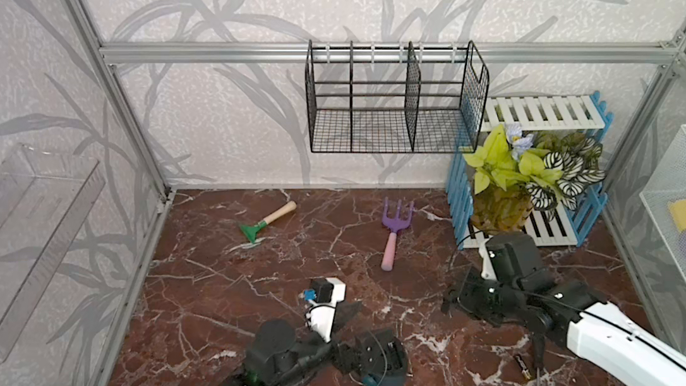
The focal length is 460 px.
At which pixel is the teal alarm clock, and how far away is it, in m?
(380, 367), 0.874 m
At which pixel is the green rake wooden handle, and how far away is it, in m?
(253, 230), 1.143 m
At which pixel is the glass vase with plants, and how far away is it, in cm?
(515, 170), 93.9 cm
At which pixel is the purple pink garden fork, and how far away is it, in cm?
(393, 223), 115.5 cm
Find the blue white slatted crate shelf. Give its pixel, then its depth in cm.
(551, 113), 99.0 cm
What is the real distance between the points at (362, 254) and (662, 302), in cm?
69.2
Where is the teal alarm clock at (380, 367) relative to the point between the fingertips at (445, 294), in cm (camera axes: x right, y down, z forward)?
-11.4, 14.5, 4.0
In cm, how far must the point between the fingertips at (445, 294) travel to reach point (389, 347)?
16.0
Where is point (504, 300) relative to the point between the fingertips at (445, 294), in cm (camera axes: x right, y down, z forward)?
5.9, -1.3, -15.6
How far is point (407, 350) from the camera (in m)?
0.944
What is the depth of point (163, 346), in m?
0.948
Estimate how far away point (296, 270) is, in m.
1.069
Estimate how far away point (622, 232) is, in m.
1.196
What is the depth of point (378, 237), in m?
1.134
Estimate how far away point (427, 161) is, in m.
1.218
